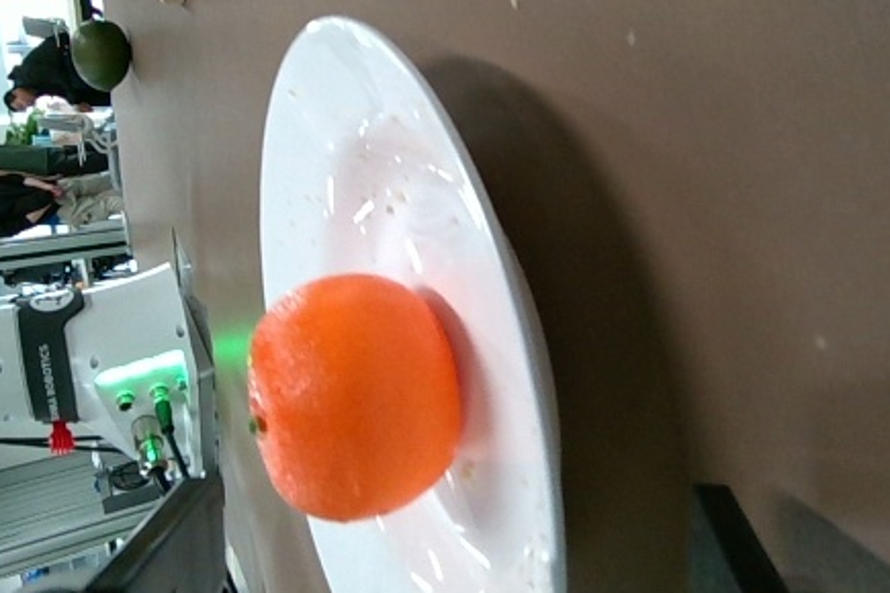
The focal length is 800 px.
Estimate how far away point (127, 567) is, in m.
0.117
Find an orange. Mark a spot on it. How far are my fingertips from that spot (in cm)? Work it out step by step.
Where the fingertips would meet: at (462, 502), depth ≈ 16.4 cm
Orange: at (357, 399), depth ≈ 22.3 cm
Forward = object depth - fingertip depth = 22.3 - 16.4 = 5.9 cm
Right of the fingertips ≈ -3.4 cm
Down from the fingertips ≈ -0.7 cm
Straight-line distance = sqrt(forward^2 + right^2 + down^2) = sqrt(5.9^2 + (-3.4)^2 + (-0.7)^2) = 6.8 cm
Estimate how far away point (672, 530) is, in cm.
17.6
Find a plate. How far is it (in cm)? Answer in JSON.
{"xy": [387, 211], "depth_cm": 27.7}
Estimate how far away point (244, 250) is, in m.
0.533
